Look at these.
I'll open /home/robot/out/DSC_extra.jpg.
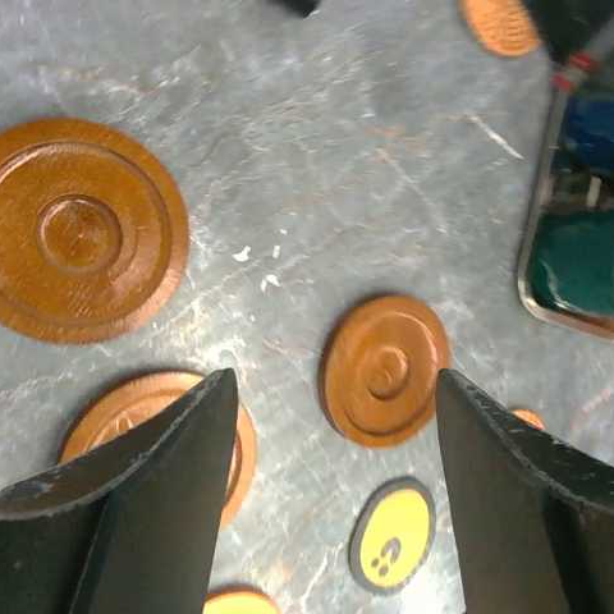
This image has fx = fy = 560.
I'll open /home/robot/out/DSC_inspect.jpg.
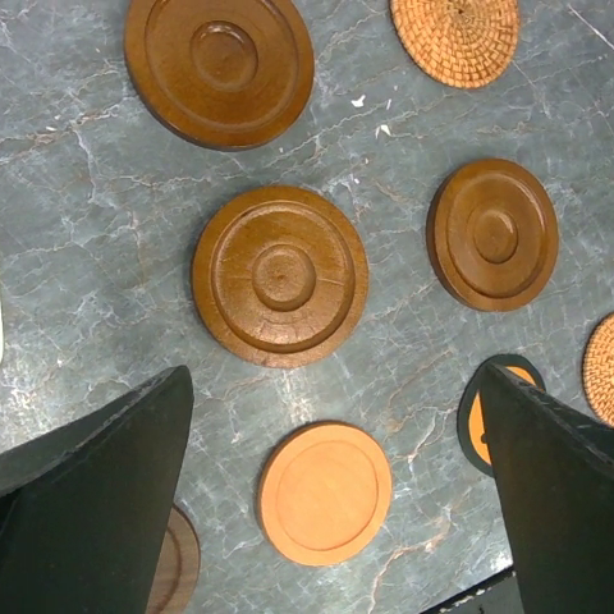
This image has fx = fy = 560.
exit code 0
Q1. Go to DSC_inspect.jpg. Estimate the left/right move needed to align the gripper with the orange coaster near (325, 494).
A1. left: 9 millimetres

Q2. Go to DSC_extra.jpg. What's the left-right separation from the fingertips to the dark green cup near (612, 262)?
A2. right: 197 millimetres

